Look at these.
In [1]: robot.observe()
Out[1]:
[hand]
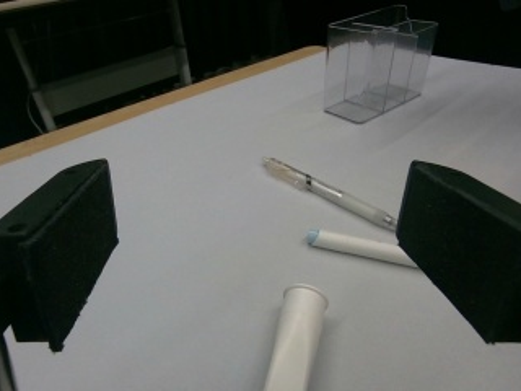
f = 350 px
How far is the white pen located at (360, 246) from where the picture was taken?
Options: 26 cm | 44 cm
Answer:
26 cm
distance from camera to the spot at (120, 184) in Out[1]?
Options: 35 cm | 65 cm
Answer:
35 cm
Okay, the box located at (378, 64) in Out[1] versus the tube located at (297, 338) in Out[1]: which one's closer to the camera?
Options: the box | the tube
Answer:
the tube
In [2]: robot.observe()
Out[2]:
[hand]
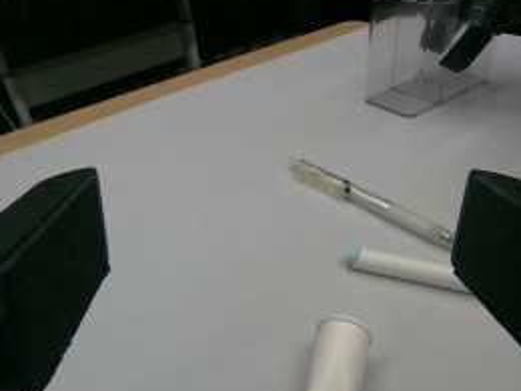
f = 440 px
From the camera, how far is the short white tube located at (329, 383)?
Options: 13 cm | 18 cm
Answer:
18 cm
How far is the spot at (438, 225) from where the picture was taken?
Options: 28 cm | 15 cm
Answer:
28 cm
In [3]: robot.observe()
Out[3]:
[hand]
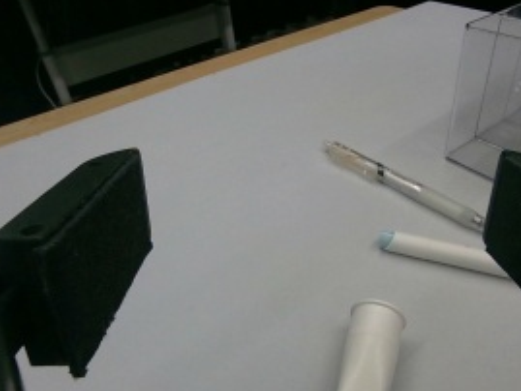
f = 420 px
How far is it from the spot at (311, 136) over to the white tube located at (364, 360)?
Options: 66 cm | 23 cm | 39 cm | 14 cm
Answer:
23 cm
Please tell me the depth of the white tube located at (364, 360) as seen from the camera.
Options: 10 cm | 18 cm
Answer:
18 cm
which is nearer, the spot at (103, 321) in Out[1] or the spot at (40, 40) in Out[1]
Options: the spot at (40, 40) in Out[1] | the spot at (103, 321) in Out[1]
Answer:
the spot at (103, 321) in Out[1]
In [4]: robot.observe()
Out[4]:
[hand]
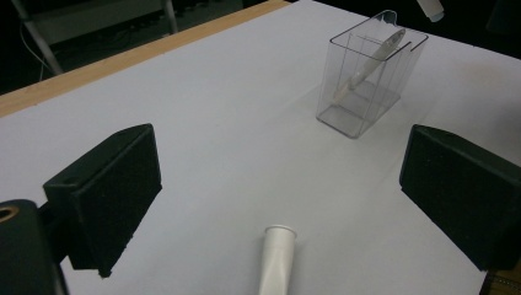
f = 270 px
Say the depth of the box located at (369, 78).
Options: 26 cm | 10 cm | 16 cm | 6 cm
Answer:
26 cm
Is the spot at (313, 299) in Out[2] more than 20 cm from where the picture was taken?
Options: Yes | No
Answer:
Yes
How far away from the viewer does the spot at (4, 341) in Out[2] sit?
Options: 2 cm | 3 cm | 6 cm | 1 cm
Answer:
6 cm
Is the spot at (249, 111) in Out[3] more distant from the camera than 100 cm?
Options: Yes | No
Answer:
No
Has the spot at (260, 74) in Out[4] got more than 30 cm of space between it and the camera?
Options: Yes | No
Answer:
Yes
